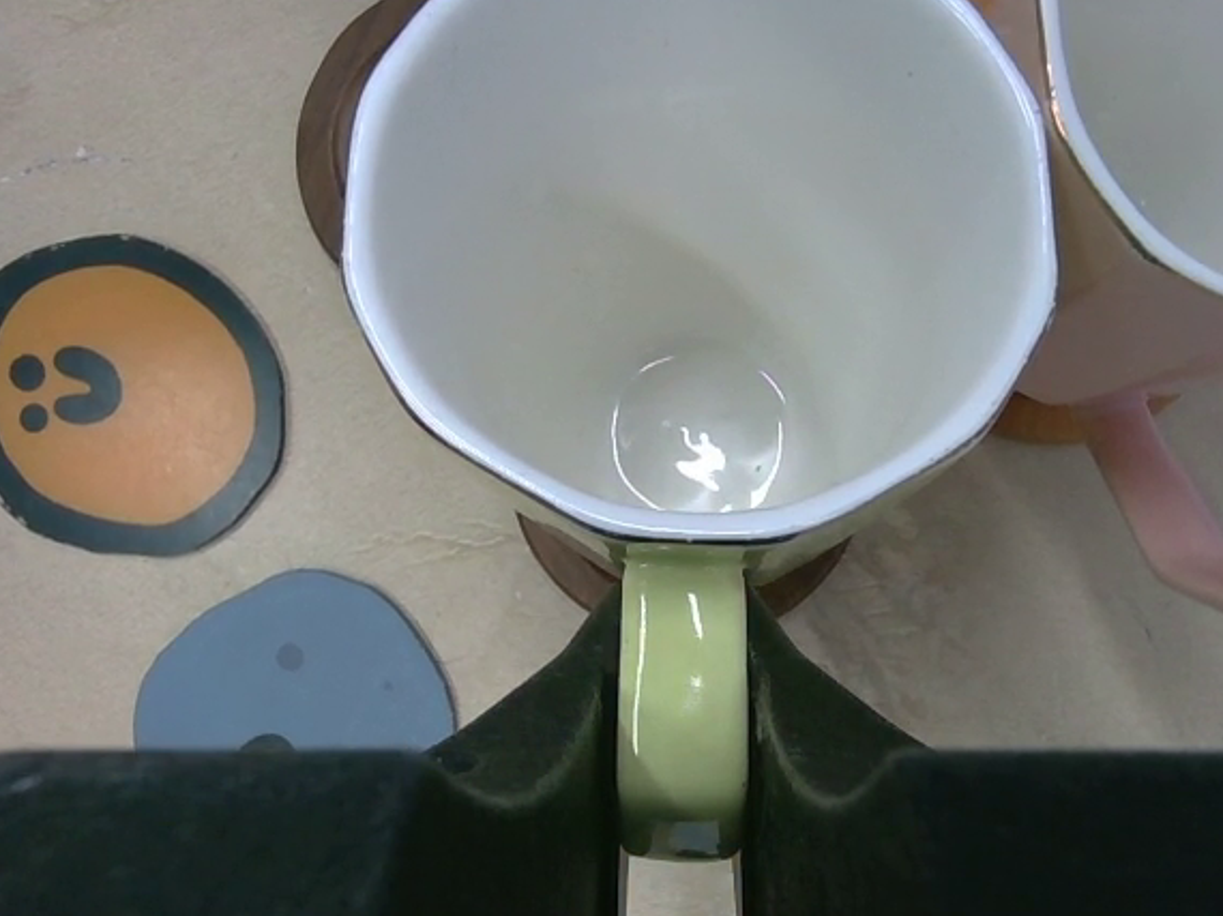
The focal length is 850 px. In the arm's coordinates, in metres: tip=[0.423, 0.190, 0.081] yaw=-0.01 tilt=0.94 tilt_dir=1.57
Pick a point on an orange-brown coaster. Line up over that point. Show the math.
Orange-brown coaster: pixel (131, 370)
Spot straight below the gripper: (681, 600)
Offset right in the image ≈ -0.149 m
Offset up in the image ≈ 0.059 m
Image right, in the arm's axes = (cos(yaw), sin(yaw)) = (cos(-0.01), sin(-0.01)) = (1.000, -0.010)
Image up, in the arm's axes = (-sin(yaw), cos(yaw)) = (0.010, 1.000)
Move = offset right × image right + offset up × image up = -0.149 × (1.000, -0.010) + 0.059 × (0.010, 1.000) = (-0.148, 0.060) m
Target = tip + move = (0.423, 0.190) + (-0.148, 0.060) = (0.275, 0.250) m
Length of the move = √((-0.148)² + 0.060²) = 0.160 m
Lined up already (within 0.02 m)? 0.160 ≥ 0.02, so no
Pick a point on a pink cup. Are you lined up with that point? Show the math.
Pink cup: pixel (1215, 176)
Spot straight below the gripper: (681, 600)
Offset right in the image ≈ 0.098 m
Offset up in the image ≈ 0.078 m
Image right, in the arm's axes = (cos(yaw), sin(yaw)) = (cos(-0.01), sin(-0.01)) = (1.000, -0.010)
Image up, in the arm's axes = (-sin(yaw), cos(yaw)) = (0.010, 1.000)
Move = offset right × image right + offset up × image up = 0.098 × (1.000, -0.010) + 0.078 × (0.010, 1.000) = (0.099, 0.077) m
Target = tip + move = (0.423, 0.190) + (0.099, 0.077) = (0.522, 0.267) m
Length of the move = √(0.099² + 0.077²) = 0.125 m
Lined up (within 0.02 m)? 0.125 ≥ 0.02, so no
